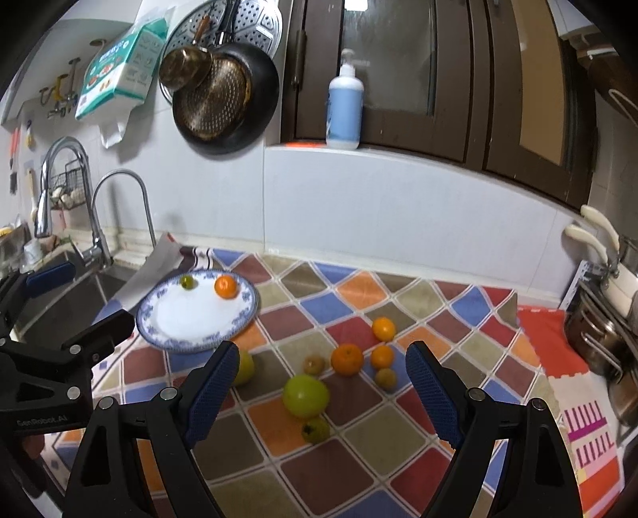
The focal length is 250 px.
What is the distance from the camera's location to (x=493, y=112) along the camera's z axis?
31.4 centimetres

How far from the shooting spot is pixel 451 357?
1.043 ft

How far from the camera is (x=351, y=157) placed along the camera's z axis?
0.368m

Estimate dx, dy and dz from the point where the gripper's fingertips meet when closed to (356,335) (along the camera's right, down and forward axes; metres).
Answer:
(0.049, 0.055, 0.226)

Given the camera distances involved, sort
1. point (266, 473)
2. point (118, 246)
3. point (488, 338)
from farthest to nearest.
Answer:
1. point (118, 246)
2. point (488, 338)
3. point (266, 473)

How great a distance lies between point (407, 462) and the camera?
189 mm

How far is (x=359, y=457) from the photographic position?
0.196 meters

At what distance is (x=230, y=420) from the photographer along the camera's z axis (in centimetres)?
22.1

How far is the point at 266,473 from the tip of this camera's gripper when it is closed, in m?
0.170

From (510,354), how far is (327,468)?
13.49 inches

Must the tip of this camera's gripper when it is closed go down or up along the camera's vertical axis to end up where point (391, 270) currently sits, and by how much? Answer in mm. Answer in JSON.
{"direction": "up", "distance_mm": 42}

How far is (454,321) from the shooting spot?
1.286ft

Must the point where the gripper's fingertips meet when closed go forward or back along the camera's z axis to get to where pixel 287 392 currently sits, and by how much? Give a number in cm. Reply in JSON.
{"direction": "forward", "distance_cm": 10.1}

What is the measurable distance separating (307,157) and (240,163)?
12.7cm

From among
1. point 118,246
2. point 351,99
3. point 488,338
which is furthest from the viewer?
point 118,246

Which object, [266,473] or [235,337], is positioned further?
[235,337]

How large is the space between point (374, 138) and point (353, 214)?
157 mm

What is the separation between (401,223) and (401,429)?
32.3 cm

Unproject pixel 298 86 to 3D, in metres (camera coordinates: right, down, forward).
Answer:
(-0.047, -0.360, 0.370)

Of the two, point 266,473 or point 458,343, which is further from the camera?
point 458,343

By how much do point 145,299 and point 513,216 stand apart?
2.274 feet

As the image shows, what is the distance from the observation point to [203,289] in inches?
16.46

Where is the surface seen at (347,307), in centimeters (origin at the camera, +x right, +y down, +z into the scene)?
(4.1, 5.7, 41.2)

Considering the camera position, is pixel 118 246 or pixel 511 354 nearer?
pixel 511 354

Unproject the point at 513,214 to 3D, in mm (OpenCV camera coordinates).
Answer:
(356, -110, 347)

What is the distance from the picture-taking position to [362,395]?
0.266 m

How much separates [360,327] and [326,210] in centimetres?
20.7
